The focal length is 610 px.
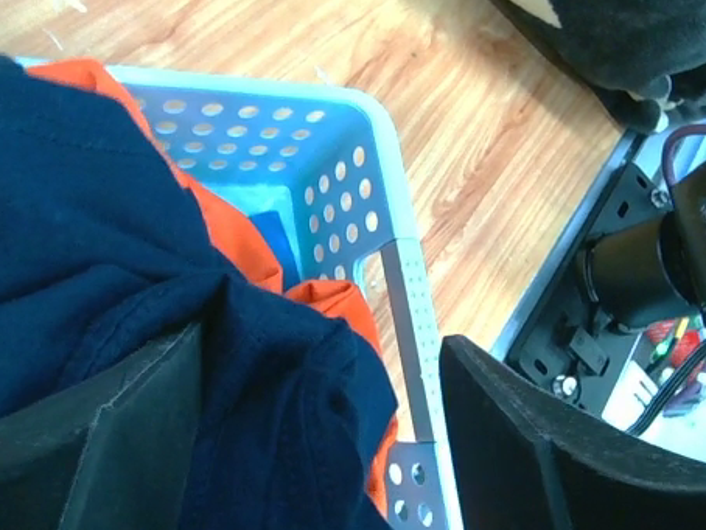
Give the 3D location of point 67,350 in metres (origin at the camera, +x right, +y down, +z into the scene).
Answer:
(-0.058, 0.017, 0.119)

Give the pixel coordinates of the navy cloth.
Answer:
(19,230)

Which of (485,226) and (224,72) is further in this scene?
(485,226)

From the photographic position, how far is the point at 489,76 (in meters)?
0.417

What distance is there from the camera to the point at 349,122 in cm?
26.0

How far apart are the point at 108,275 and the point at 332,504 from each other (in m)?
0.067

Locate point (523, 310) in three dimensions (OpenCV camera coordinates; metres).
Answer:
(0.104, 0.028, 0.377)

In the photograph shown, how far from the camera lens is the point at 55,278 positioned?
0.415ft

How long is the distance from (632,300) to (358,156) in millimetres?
204

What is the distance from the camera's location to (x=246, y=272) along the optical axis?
24.6 cm

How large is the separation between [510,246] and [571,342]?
0.068 meters

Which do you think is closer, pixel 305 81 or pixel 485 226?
pixel 305 81

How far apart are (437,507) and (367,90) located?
0.240 m

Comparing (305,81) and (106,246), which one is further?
(305,81)

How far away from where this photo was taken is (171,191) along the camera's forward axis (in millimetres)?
150

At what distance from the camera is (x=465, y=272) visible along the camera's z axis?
0.363 m

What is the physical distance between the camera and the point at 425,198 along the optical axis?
36.4 centimetres

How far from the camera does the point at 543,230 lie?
402 millimetres
